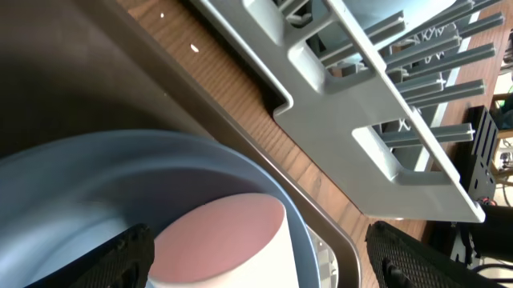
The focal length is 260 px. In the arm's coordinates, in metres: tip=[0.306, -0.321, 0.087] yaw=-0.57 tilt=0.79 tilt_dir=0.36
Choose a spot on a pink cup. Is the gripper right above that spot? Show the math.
Pink cup: at (220, 235)
Going straight down, the gripper lands at: (196, 215)
Offset right in the image: about 0.006 m
Offset up in the image: about -0.008 m
Image right, in the arm's axes = (cos(yaw), sin(yaw)) = (cos(-0.57), sin(-0.57)) = (0.842, -0.540)
Image up, in the arm's axes = (-sin(yaw), cos(yaw)) = (0.540, 0.842)
Move = offset right * image right + offset up * image up = 0.006 * (0.842, -0.540) + (-0.008) * (0.540, 0.842) = (0.001, -0.010) m
Goal = tip + move = (0.306, -0.321) + (0.001, -0.010) = (0.307, -0.331) m
Length of the move = sqrt(0.001^2 + (-0.010)^2) = 0.010 m
Lined up (within 0.02 m)? 0.010 < 0.02, so yes
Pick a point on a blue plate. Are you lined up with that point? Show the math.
Blue plate: at (81, 184)
Going straight down, the gripper lands at: (196, 215)
Offset right in the image: about -0.058 m
Offset up in the image: about 0.018 m
Image right, in the arm's axes = (cos(yaw), sin(yaw)) = (cos(-0.57), sin(-0.57)) = (0.842, -0.540)
Image up, in the arm's axes = (-sin(yaw), cos(yaw)) = (0.540, 0.842)
Move = offset right * image right + offset up * image up = -0.058 * (0.842, -0.540) + 0.018 * (0.540, 0.842) = (-0.039, 0.046) m
Goal = tip + move = (0.306, -0.321) + (-0.039, 0.046) = (0.267, -0.275) m
Length of the move = sqrt((-0.039)^2 + 0.046^2) = 0.060 m
Lined up (within 0.02 m)? 0.060 >= 0.02, so no
